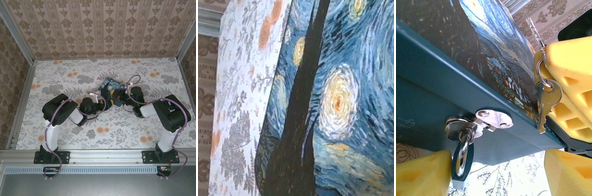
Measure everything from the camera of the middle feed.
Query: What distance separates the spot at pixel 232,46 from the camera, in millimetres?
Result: The spot at pixel 232,46 sits about 602 millimetres away.
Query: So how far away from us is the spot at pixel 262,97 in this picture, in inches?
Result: The depth is 16.6 inches.
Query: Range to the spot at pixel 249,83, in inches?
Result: 18.8 inches from the camera.
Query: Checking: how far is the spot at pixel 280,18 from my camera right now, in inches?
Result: 15.7 inches from the camera.
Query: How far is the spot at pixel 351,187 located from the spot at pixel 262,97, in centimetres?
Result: About 32.6 centimetres, straight-line.
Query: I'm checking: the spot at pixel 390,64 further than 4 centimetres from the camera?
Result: Yes
